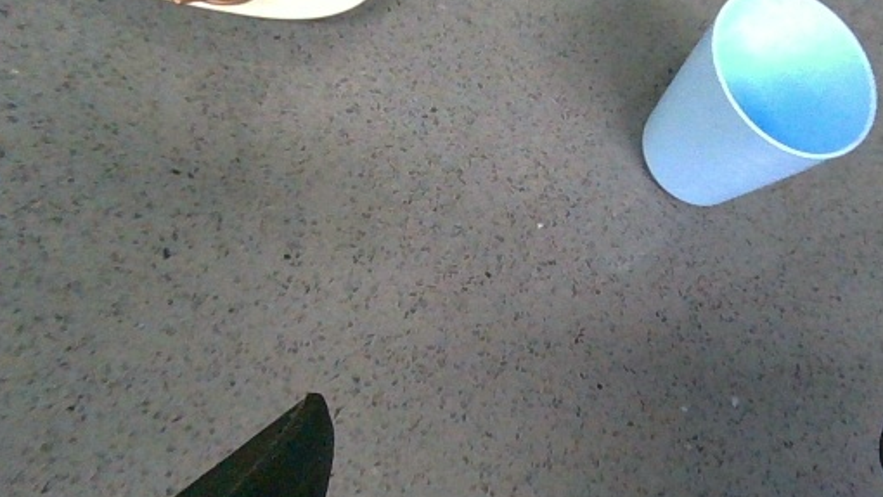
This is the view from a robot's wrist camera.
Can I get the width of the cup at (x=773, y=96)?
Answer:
approx. 9.7cm
